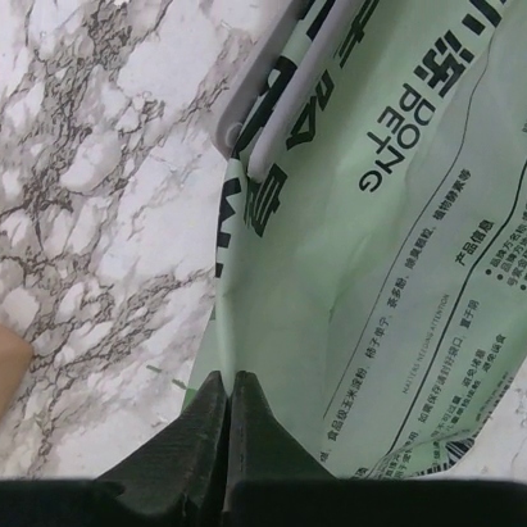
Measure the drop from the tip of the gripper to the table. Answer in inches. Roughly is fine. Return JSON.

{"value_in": 5}

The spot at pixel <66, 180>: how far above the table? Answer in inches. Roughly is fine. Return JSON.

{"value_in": 0}

